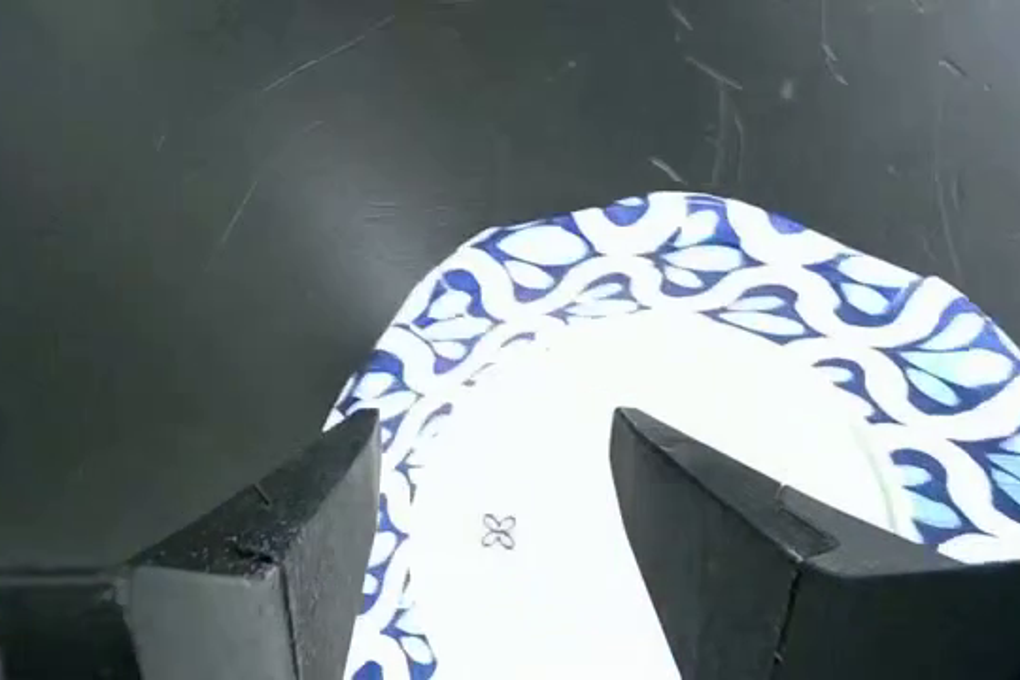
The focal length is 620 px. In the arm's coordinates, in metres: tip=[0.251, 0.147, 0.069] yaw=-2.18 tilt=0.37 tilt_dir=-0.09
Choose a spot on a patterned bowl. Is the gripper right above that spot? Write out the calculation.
Patterned bowl: at (835, 418)
Spot straight below the gripper: (532, 395)
Offset right in the picture ~ 0.079 m
Offset up in the picture ~ -0.006 m
Picture right, in the arm's axes = (cos(yaw), sin(yaw)) = (cos(-2.18), sin(-2.18)) = (-0.572, -0.820)
Picture up, in the arm's axes = (-sin(yaw), cos(yaw)) = (0.820, -0.572)
Move = offset right * picture right + offset up * picture up = 0.079 * (-0.572, -0.820) + (-0.006) * (0.820, -0.572) = (-0.050, -0.061) m
Goal = tip + move = (0.251, 0.147) + (-0.050, -0.061) = (0.201, 0.086) m
Length of the move = sqrt((-0.050)**2 + (-0.061)**2) = 0.079 m
Lined up (within 0.02 m)? 0.079 >= 0.02, so no
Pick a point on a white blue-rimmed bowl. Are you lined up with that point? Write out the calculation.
White blue-rimmed bowl: at (932, 371)
Spot straight below the gripper: (532, 395)
Offset right in the picture ~ 0.096 m
Offset up in the picture ~ 0.009 m
Picture right, in the arm's axes = (cos(yaw), sin(yaw)) = (cos(-2.18), sin(-2.18)) = (-0.572, -0.820)
Picture up, in the arm's axes = (-sin(yaw), cos(yaw)) = (0.820, -0.572)
Move = offset right * picture right + offset up * picture up = 0.096 * (-0.572, -0.820) + 0.009 * (0.820, -0.572) = (-0.048, -0.084) m
Goal = tip + move = (0.251, 0.147) + (-0.048, -0.084) = (0.203, 0.063) m
Length of the move = sqrt((-0.048)**2 + (-0.084)**2) = 0.097 m
Lined up (within 0.02 m)? 0.097 >= 0.02, so no
